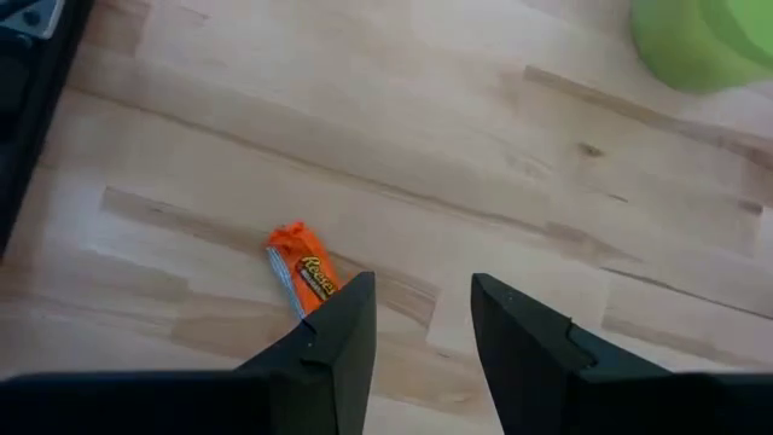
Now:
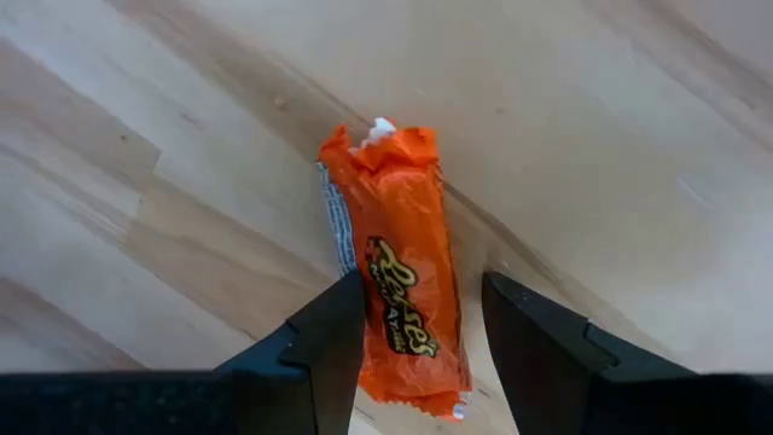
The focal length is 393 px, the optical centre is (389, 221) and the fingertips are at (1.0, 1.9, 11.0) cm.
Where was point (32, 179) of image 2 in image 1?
[114, 321]
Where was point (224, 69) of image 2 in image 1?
[212, 234]
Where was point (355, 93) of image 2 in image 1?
[266, 225]
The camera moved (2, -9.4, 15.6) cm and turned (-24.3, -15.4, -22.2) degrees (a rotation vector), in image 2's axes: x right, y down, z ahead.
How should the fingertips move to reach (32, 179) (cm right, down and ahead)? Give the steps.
In image 1: (114, 321)
Lens distortion: small
With the camera's turn undone = (114, 321) rotated by (24.3, 15.4, 22.2) degrees = (258, 71)
Shift in x = 258 - 32 = 226 px
Pixels from centre = 258 - 389 = -131 px
Depth = (focal length * move right - pixels from centre * move ahead) / shift = (393 * 2 - (-131) * 15.6) / 226 = (786 - (-2043.6)) / 226 = 2829.6 / 226 = 12.5 cm
Right of the camera ~ -11.6 cm
Down from the camera ~ -1.3 cm
From the fingertips = (right, down, depth) - fingertips = (-11.6, -1.3, 12.5) - (1.0, 1.9, 11.0) = (-12.6, -3.2, 1.5) cm
Would the fingertips close on that exact spot? no
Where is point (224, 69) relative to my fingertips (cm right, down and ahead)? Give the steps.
In image 1: (212, 234)
Lens distortion: small
With the camera's turn undone = (212, 234) rotated by (24.3, 15.4, 22.2) degrees = (356, 16)
Shift in x = 356 - 224 = 132 px
Pixels from centre = 356 - 389 = -33 px
Depth = (focal length * move right - pixels from centre * move ahead) / shift = (393 * 2 - (-33) * 15.6) / 132 = (786 - (-514.8)) / 132 = 1300.8 / 132 = 9.9 cm
Right of the camera = (x - centre x) * depth / focal length = (224 - 389) * 9.9 / 393 = -4.2 cm
Down from the camera = (y - centre y) * depth / focal length = (69 - 221) * 9.9 / 393 = -3.8 cm
From the fingertips = (right, down, depth) - fingertips = (-4.2, -3.8, 9.9) - (1.0, 1.9, 11.0) = (-5.2, -5.7, -1.1) cm
Would the fingertips close on that exact spot? no
